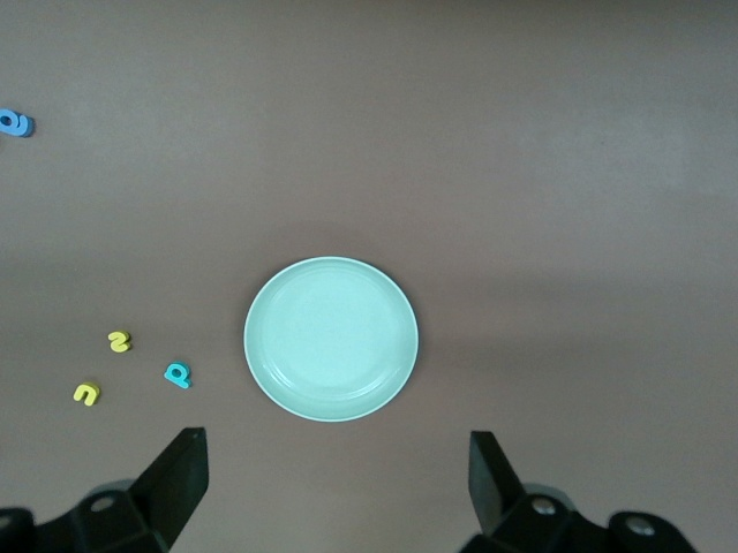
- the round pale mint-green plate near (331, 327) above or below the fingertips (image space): above
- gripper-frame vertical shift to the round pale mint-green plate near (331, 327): down: 4.1 cm
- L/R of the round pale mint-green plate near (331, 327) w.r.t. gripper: left
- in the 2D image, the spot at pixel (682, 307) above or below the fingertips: above
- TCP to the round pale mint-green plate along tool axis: 36.2 cm
